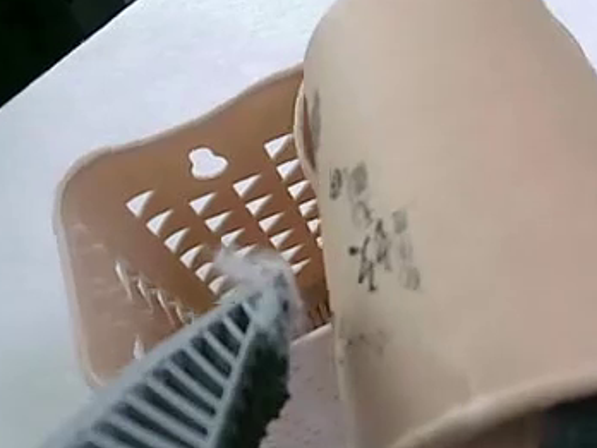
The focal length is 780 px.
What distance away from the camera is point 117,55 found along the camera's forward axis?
0.39 m

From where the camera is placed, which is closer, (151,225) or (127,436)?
(127,436)

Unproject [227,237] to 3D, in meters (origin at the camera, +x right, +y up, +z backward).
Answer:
(-0.025, -0.005, -0.278)

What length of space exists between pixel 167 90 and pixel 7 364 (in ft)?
0.47

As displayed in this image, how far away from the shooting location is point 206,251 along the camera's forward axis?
0.910 feet

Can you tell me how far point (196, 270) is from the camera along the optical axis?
27.9cm

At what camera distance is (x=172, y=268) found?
268mm

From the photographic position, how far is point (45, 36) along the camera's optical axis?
27.02 inches

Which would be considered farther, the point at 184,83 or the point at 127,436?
the point at 184,83

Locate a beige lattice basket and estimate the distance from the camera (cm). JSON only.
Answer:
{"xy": [151, 206], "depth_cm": 25.2}

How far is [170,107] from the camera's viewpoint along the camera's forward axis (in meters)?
0.37

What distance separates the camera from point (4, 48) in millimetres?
684

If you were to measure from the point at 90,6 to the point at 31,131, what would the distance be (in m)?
0.33

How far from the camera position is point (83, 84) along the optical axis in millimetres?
385

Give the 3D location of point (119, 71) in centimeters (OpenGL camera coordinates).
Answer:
(-8.9, 7.6, -38.3)

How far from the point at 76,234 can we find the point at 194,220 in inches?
1.94

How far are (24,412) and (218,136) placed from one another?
0.17 metres

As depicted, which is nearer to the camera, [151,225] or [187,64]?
[151,225]

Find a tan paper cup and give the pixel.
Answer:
(503, 169)
